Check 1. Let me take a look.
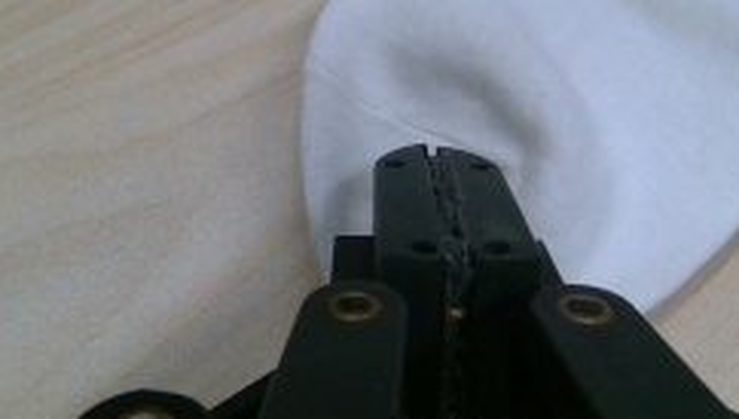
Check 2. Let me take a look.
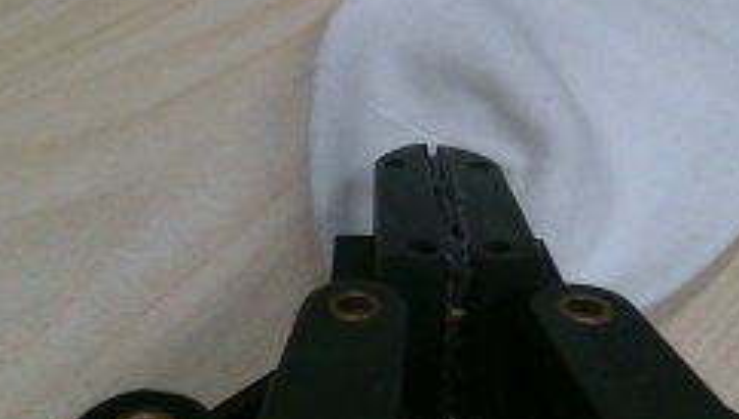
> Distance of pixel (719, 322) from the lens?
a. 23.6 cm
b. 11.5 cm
b
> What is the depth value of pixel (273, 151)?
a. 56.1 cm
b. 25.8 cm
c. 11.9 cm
c
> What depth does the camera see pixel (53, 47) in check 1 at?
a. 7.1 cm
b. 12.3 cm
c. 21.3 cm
b
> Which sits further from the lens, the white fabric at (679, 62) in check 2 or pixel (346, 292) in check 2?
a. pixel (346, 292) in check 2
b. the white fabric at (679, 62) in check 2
b
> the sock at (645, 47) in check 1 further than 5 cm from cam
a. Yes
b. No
a
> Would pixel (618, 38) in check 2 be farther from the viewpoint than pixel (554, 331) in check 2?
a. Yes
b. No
a
